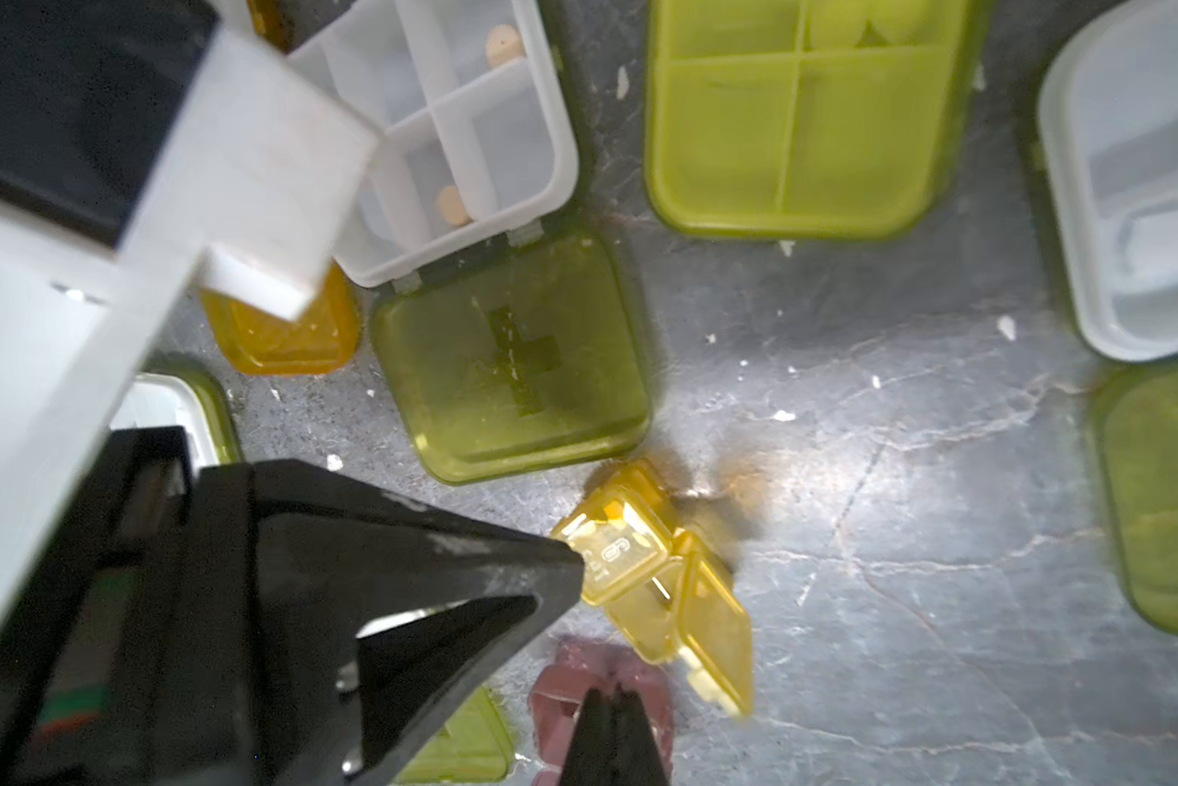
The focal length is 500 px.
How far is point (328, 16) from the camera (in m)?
0.164
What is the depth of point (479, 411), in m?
0.194
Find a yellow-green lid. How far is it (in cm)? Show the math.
Location: (804, 123)
Opposite edges: (649, 107), (967, 107)
Apparent size = 967 - 649 = 318 px
Real size ≈ 7.0 cm
Distance = focal length * real size / apparent size = 500 * 7.0 / 318 = 11.0 cm
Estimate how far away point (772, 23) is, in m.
0.112
